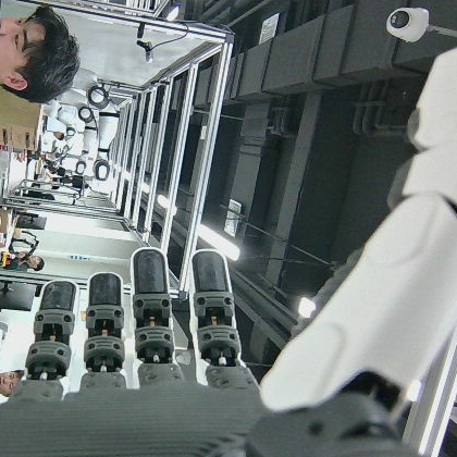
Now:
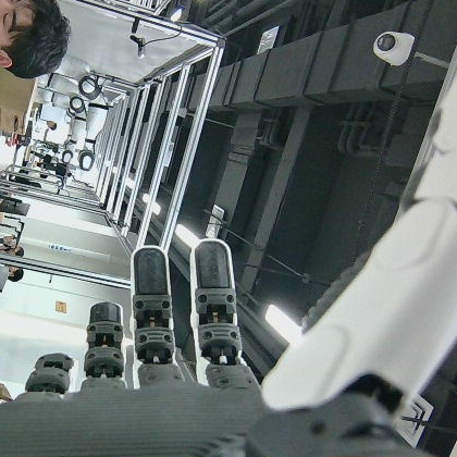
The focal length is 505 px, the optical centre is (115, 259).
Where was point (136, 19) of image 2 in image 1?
[141, 23]
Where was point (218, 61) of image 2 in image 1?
[228, 57]
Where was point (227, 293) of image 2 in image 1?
moved
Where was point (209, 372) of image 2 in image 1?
on the gripper
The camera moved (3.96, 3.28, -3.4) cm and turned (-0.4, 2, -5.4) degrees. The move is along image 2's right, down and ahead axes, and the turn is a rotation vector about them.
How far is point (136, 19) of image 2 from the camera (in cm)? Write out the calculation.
In image 1: (141, 23)
Lens distortion: small
With the camera's turn undone = (141, 23) rotated by (0.4, -2, 5.4) degrees = (146, 22)
Shift in x = 146 - 136 = 10 px
Pixels from centre = 146 - 115 = 31 px
Depth = (focal length × move right - pixels from centre × move ahead) / shift = (505 × 3.96 - 31 × (-3.4)) / 10 = (1999.8 - (-105.4)) / 10 = 2105.2 / 10 = 210.5 cm
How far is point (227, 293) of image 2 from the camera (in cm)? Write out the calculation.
In image 1: it moved, so can't triangulate
Depth by eye ≈ 23.7 cm
